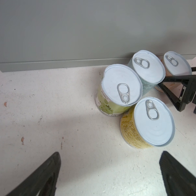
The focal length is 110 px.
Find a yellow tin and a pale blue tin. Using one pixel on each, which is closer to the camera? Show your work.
Yellow tin: at (154, 122), depth ≈ 17.4 cm
Pale blue tin: at (147, 66), depth ≈ 21.9 cm
Comparison: 17.4 < 21.9
Closer: yellow tin
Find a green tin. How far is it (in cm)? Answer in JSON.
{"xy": [121, 88], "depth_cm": 18.2}
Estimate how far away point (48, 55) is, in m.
0.20
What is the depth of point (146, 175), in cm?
19.7
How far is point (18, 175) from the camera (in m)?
0.15
